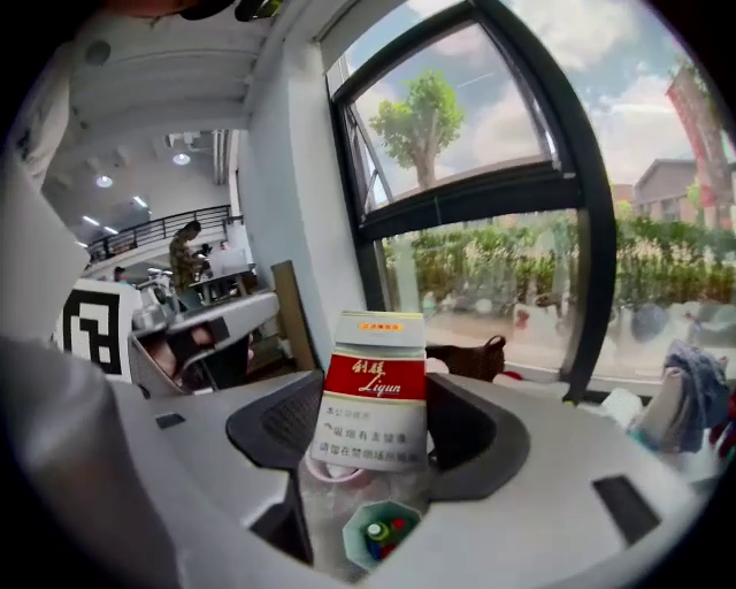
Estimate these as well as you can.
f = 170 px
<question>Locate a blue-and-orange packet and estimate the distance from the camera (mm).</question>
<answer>not in the image</answer>
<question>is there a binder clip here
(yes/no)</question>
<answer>no</answer>
<question>Let me know the depth of the surface at x=308, y=158. I need it in mm. Just the number.</question>
<answer>664</answer>
<question>Estimate the real-world distance between the cigarette box near x=374, y=391 and the surface at x=281, y=274. I need it in mm. Just the number.</question>
<answer>1275</answer>
